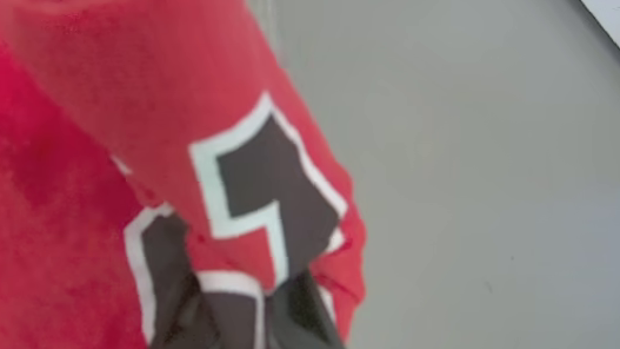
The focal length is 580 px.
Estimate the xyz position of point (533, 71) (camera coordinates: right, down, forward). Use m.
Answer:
(0.262, -0.121, 0.737)

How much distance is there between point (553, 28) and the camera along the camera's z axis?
0.755 m

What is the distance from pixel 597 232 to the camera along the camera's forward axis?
779mm

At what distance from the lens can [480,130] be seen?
700 mm

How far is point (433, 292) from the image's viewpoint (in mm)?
657

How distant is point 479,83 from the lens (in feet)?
2.298

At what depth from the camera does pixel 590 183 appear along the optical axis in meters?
0.779

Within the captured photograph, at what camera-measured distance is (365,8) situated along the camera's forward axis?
2.106 ft

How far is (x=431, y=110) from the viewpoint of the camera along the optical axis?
0.669m

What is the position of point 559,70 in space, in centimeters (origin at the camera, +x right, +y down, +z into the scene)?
(29.9, -12.5, 75.6)

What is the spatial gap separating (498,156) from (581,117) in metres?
0.143

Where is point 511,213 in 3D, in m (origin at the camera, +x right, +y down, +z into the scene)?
(0.233, 0.048, 0.713)

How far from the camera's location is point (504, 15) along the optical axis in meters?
0.722
